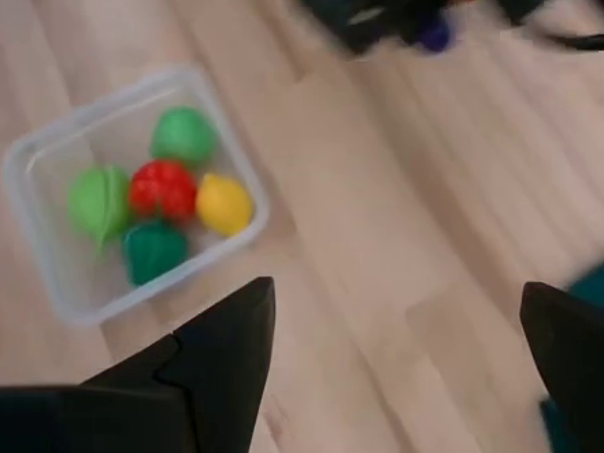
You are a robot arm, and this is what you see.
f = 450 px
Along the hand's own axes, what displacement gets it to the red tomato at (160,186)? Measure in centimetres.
Go 16.4 cm to the left, 4.0 cm down and 24.4 cm forward.

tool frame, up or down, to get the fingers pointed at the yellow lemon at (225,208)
It's down.

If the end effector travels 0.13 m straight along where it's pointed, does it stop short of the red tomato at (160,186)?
Yes

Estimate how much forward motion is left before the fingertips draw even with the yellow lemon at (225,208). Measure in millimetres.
Estimated 249 mm.

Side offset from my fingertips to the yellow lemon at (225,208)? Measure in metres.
Something like 0.116 m to the left.

